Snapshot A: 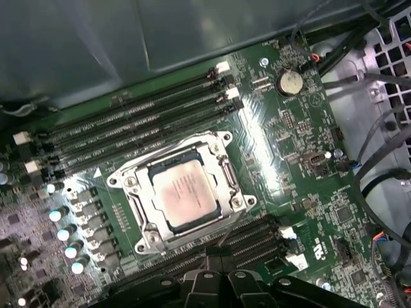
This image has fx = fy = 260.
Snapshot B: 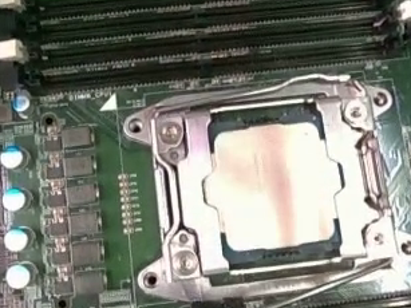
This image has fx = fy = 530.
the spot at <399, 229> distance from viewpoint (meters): 0.200
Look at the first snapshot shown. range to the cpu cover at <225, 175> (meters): 0.200
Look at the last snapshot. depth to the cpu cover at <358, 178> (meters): 0.196
